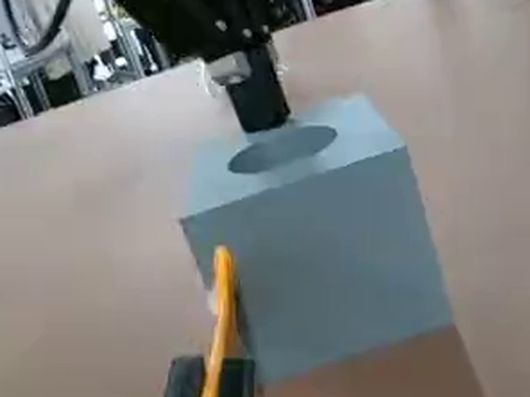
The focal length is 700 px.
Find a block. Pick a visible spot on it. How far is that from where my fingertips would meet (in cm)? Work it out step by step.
Where the fingertips would meet: pixel (218, 388), depth ≈ 15.6 cm
Block: pixel (316, 206), depth ≈ 25.8 cm
Ahead = object depth - fingertip depth = 25.8 - 15.6 = 10.2 cm
Right of the fingertips ≈ 3.1 cm
Down from the fingertips ≈ -3.2 cm
Total distance = √(ahead² + right² + down²) = √(10.2² + 3.1² + (-3.2)²) = 11.1 cm
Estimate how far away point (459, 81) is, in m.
0.622
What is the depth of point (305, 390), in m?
0.269
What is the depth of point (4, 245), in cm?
60.1
